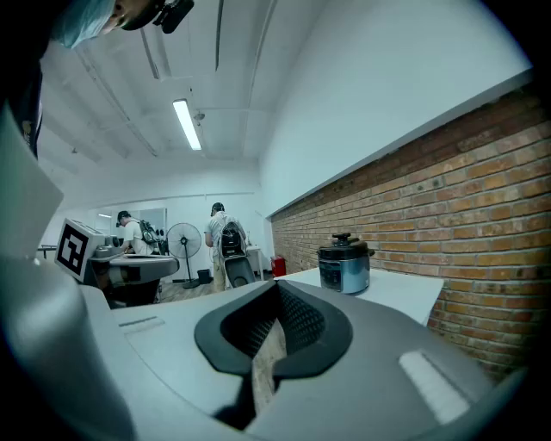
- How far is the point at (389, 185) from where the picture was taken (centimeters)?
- ~60 cm
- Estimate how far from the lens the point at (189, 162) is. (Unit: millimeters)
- ~3007 mm
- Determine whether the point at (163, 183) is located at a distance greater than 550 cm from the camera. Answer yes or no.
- no
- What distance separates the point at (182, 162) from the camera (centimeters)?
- ~294 cm
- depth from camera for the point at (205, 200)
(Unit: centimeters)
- ~301 cm
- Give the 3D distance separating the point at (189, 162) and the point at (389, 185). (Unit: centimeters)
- ~408 cm
